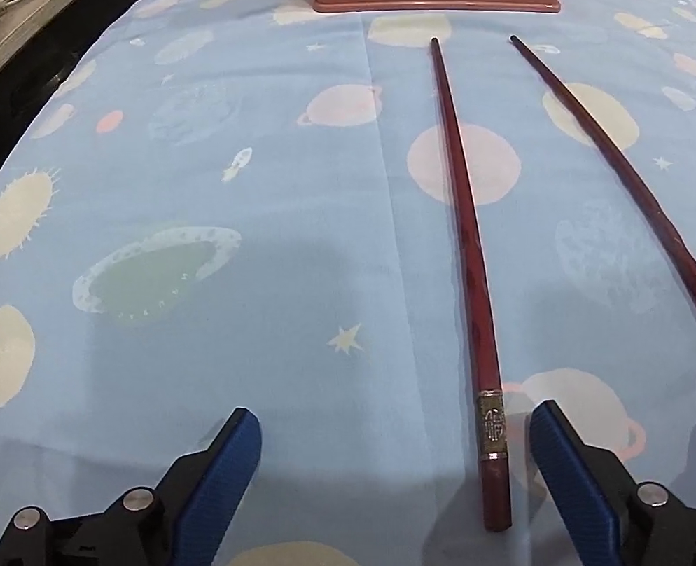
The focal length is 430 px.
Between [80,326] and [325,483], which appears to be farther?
[80,326]

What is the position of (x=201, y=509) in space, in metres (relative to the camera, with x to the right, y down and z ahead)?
(-0.032, 0.047, 0.077)

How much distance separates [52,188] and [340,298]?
7.19 inches

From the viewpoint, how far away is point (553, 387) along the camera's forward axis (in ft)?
0.388

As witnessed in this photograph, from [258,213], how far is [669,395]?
0.164m

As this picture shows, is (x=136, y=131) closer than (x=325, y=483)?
No

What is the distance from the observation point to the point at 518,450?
110 millimetres

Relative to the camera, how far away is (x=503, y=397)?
0.119 m

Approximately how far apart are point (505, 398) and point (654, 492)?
5.8cm

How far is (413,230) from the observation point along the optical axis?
0.502 feet

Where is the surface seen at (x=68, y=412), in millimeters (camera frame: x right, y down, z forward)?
(-104, 46, 130)

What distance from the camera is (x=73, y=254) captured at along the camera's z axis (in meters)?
0.168

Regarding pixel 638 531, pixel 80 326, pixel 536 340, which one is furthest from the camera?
pixel 80 326

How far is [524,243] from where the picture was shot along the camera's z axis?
0.146 metres

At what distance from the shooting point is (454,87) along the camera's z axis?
0.645ft

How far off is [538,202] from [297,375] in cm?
11.0

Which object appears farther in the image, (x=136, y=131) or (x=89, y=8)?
(x=89, y=8)

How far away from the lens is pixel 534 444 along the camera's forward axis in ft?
0.345

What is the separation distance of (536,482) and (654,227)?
0.378ft

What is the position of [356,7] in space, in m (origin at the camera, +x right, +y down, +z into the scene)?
(0.001, -0.194, 0.259)

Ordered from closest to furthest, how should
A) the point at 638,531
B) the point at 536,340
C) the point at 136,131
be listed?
the point at 638,531, the point at 536,340, the point at 136,131

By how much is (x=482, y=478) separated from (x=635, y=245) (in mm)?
108

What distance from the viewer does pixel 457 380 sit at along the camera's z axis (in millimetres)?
123
